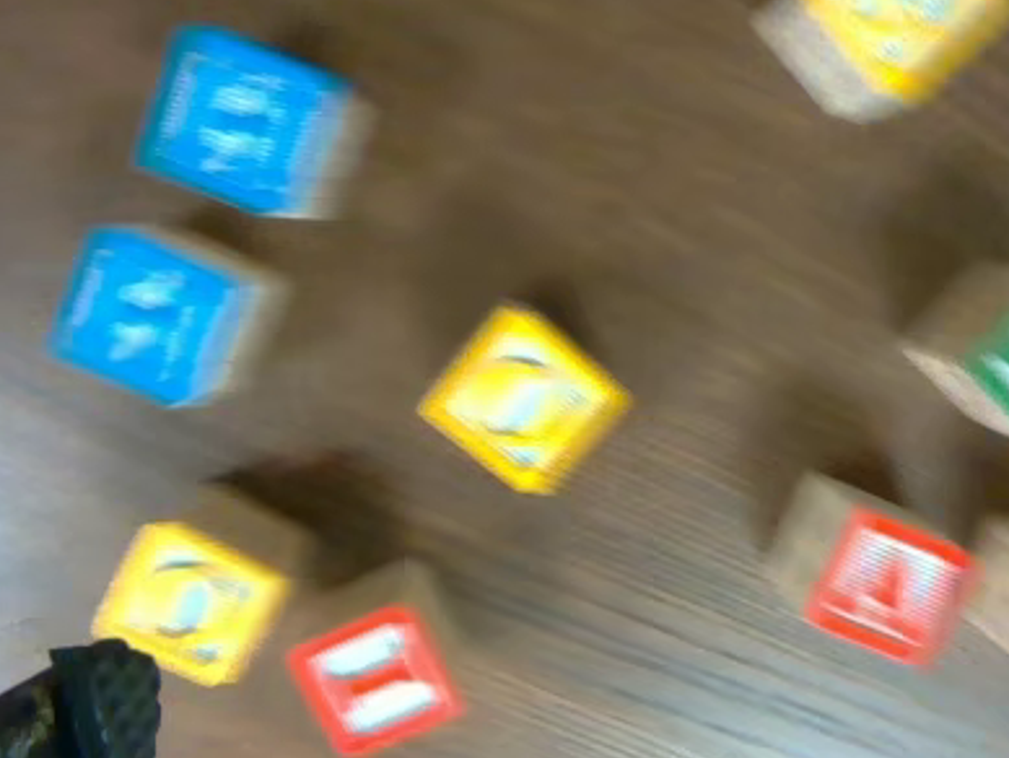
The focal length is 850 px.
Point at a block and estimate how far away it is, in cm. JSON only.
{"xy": [522, 401], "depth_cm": 18.3}
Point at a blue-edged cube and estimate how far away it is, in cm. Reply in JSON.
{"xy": [169, 310], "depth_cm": 17.4}
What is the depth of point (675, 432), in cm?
21.7
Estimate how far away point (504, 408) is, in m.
0.183
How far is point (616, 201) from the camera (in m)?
0.206
